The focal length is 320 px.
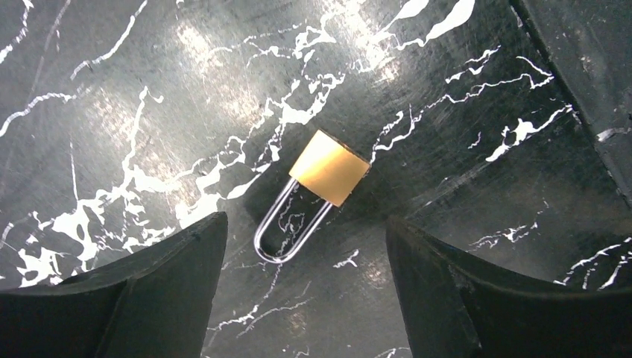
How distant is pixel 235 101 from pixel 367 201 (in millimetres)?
82

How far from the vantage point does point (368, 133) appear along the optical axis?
0.158 metres

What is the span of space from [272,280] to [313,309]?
0.096 feet

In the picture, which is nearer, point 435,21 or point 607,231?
point 435,21

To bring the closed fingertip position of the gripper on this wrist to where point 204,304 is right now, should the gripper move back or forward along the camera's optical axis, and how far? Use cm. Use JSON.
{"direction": "back", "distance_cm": 2.9}

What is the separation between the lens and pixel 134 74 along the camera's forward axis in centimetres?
15.5

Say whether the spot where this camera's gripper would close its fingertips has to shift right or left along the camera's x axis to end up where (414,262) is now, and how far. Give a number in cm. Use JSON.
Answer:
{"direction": "right", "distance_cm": 3.8}

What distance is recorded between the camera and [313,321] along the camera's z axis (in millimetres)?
183

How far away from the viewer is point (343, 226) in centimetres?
16.9

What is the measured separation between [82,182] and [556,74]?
24.2cm

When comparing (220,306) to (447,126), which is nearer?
(447,126)

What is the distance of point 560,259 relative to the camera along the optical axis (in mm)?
170

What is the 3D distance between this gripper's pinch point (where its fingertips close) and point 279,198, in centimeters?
2.4

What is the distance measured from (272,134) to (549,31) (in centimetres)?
13.7

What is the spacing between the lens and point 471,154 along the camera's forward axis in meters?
0.158

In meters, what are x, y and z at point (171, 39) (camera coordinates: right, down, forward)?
(-0.066, -0.067, 0.151)

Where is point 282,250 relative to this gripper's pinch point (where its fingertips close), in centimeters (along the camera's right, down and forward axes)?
(-1.2, 1.9, 2.4)

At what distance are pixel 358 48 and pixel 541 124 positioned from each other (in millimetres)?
95

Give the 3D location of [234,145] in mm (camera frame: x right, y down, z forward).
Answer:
(-38, -18, 161)

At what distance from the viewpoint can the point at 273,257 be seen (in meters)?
0.175

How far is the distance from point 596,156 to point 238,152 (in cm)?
17.8

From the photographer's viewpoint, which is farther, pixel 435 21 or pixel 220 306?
pixel 220 306

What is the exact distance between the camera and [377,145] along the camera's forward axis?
0.159 meters

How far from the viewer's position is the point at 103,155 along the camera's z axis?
16.5 cm

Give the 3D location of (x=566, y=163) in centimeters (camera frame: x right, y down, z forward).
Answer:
(12.7, -0.9, 15.8)
